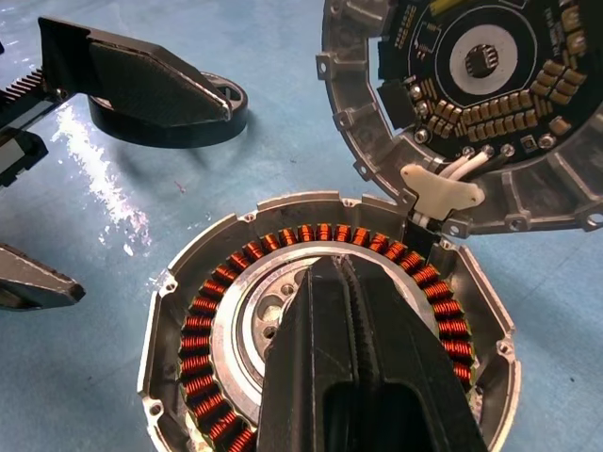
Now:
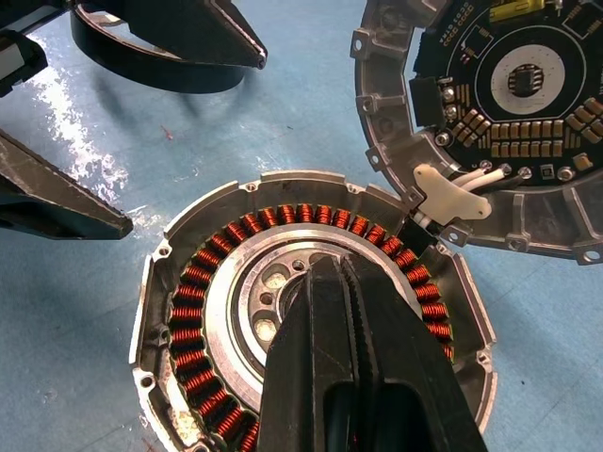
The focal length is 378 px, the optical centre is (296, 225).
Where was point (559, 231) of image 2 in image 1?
[556, 201]
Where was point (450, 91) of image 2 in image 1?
[417, 89]
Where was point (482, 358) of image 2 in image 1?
[504, 348]
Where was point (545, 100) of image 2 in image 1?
[506, 74]
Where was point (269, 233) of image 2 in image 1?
[271, 256]
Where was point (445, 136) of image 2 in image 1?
[422, 132]
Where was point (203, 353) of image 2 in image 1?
[212, 378]
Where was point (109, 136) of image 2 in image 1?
[130, 198]
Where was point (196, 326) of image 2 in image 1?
[204, 353]
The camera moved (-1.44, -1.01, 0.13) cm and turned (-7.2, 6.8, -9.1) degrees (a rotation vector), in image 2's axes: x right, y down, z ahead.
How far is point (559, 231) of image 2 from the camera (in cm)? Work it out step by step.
Match in image 1: (556, 201)
Lens distortion: small
Corrected for the turn = (556, 201) rotated by (7.2, -6.8, 9.1) degrees = (501, 192)
Parallax in x = 501 - 559 = -58 px
Pixels from centre = 501 - 296 = 205 px
Depth = (focal length * move right - pixels from centre * move ahead) / parallax = (378 * (-1.44) - 205 * 0.13) / (-58) = (-544.32 - 26.65) / (-58) = -570.97 / (-58) = 9.8 cm
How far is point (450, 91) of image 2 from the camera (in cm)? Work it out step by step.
Match in image 1: (417, 89)
Lens distortion: small
Corrected for the turn = (417, 89) rotated by (7.2, -6.8, 9.1) degrees = (398, 57)
Parallax in x = 398 - 450 = -52 px
Pixels from centre = 398 - 296 = 102 px
Depth = (focal length * move right - pixels from centre * move ahead) / parallax = (378 * (-1.44) - 102 * 0.13) / (-52) = (-544.32 - 13.26) / (-52) = -557.58 / (-52) = 10.7 cm
